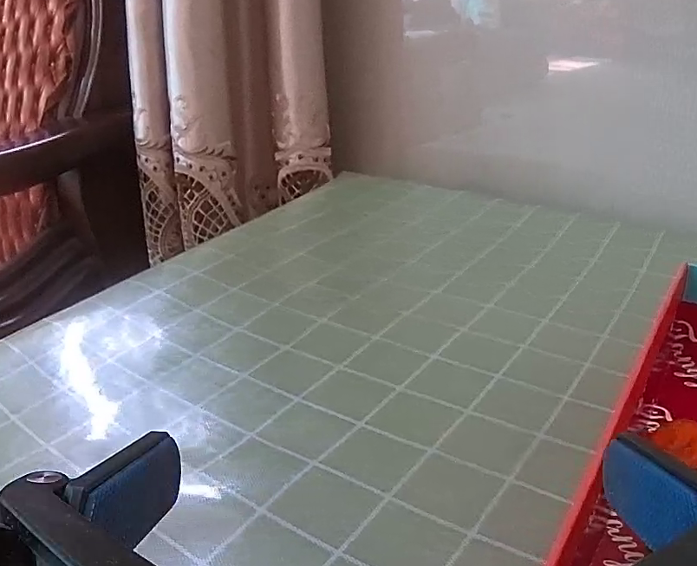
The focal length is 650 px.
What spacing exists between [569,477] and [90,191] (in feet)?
2.097

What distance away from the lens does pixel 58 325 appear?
0.378 metres

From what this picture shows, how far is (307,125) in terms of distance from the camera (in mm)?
652

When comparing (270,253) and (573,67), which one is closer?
(270,253)

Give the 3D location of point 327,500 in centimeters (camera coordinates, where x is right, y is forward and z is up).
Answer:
(-0.9, 24.5, -8.6)

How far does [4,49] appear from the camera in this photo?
81.5 centimetres

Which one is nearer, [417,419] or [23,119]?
[417,419]

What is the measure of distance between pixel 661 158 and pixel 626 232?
89 millimetres

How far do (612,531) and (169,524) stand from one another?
6.65 inches

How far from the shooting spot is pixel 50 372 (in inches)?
13.07

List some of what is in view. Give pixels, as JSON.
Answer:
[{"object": "box", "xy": [586, 517]}]

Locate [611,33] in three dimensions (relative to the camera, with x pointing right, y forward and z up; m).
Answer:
(0.222, 0.492, 0.215)

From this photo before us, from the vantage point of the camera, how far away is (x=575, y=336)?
34.6 centimetres

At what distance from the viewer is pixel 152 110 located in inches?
24.75

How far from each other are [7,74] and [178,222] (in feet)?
1.332

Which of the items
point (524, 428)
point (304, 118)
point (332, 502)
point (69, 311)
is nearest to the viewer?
point (332, 502)

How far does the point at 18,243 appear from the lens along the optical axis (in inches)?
31.22

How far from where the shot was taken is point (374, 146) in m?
0.688
